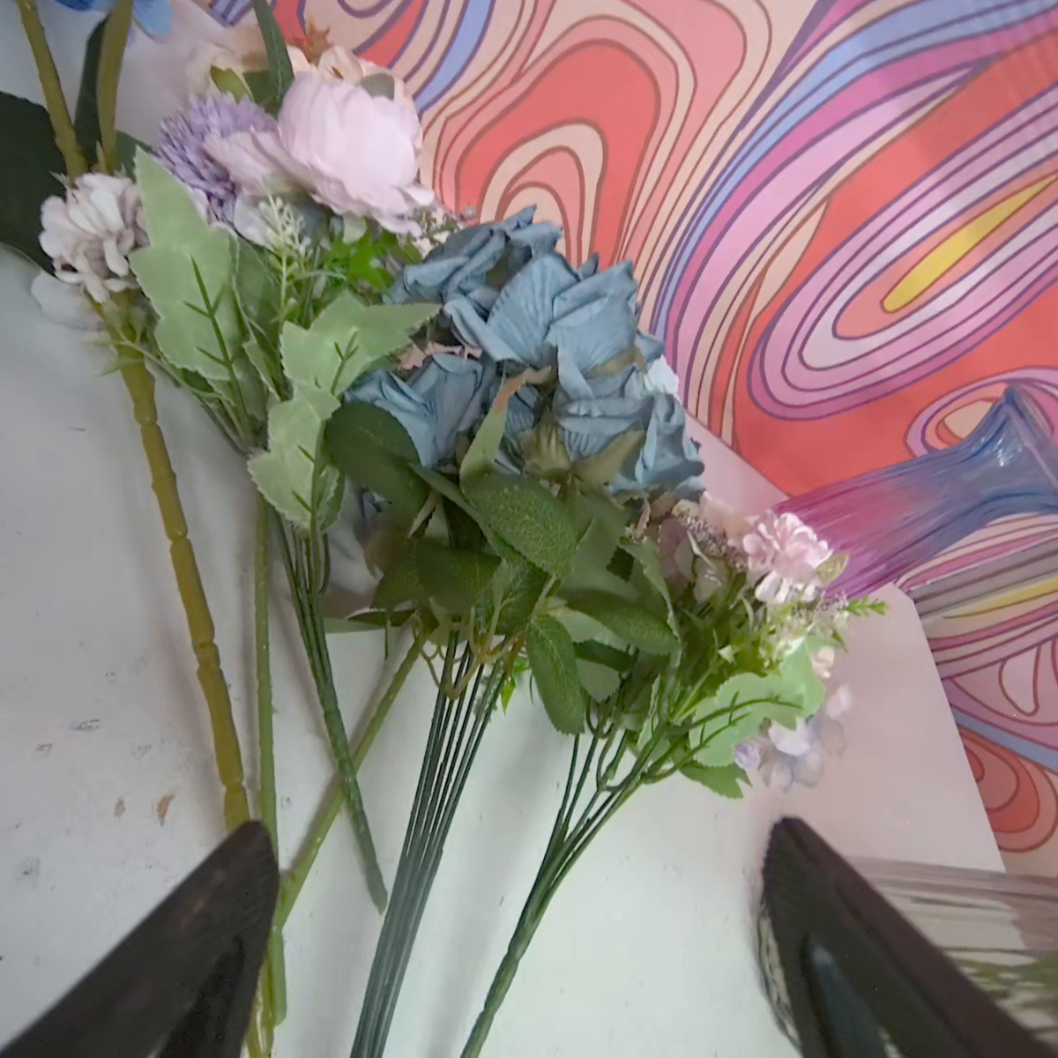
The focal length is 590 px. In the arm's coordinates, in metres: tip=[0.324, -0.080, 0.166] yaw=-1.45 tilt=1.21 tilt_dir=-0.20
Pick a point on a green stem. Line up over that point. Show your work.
Green stem: pixel (371, 725)
Going straight down, the gripper lands at: (207, 922)
Gap right in the picture ≈ 0.043 m
Gap up in the picture ≈ 0.065 m
Picture right, in the arm's axes = (cos(yaw), sin(yaw)) = (cos(-1.45), sin(-1.45)) = (0.121, -0.993)
Picture up, in the arm's axes = (-sin(yaw), cos(yaw)) = (0.993, 0.121)
Move = gap right × picture right + gap up × picture up = 0.043 × (0.121, -0.993) + 0.065 × (0.993, 0.121) = (0.070, -0.035) m
New position = tip + move = (0.324, -0.080) + (0.070, -0.035) = (0.394, -0.115) m
Distance to move = √(0.070² + (-0.035)²) = 0.078 m
Lined up to begin with (within 0.02 m)? 0.078 ≥ 0.02, so no
